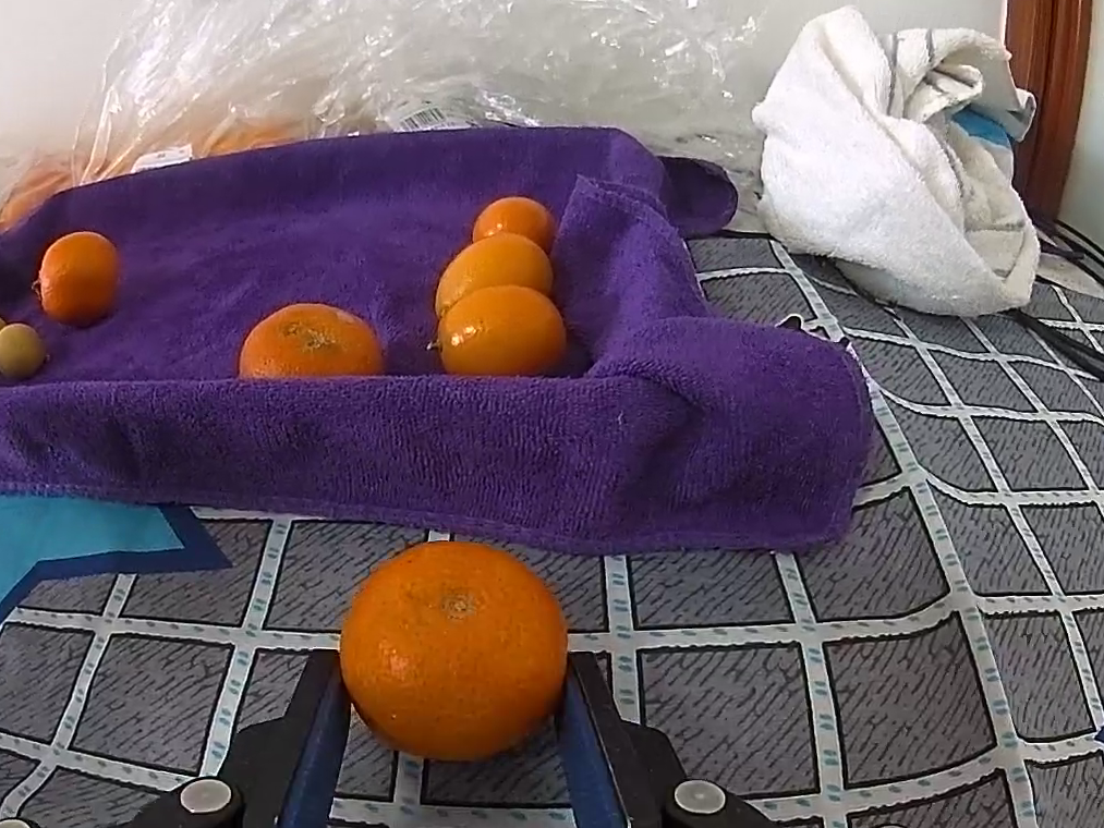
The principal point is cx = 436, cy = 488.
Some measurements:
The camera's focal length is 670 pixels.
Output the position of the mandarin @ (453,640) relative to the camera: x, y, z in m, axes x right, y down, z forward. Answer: 0.000, 0.022, 0.104
